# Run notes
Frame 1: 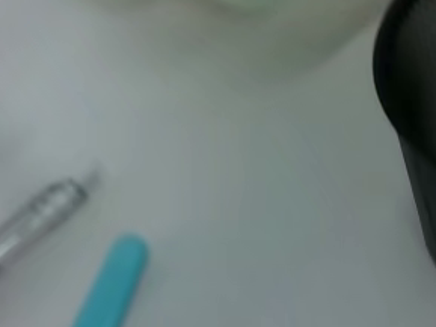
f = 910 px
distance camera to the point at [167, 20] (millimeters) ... 406
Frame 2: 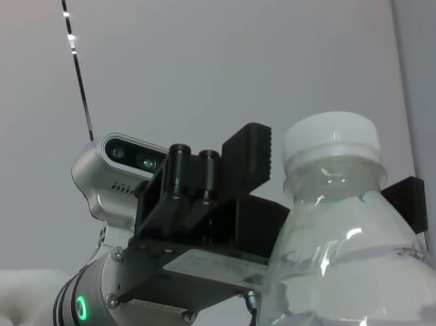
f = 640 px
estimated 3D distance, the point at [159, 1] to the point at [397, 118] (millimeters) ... 341
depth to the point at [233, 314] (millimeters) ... 794
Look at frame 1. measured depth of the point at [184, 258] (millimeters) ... 345
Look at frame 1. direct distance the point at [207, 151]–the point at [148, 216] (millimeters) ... 35
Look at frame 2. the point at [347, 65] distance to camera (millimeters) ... 833
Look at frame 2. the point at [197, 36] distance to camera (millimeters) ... 780
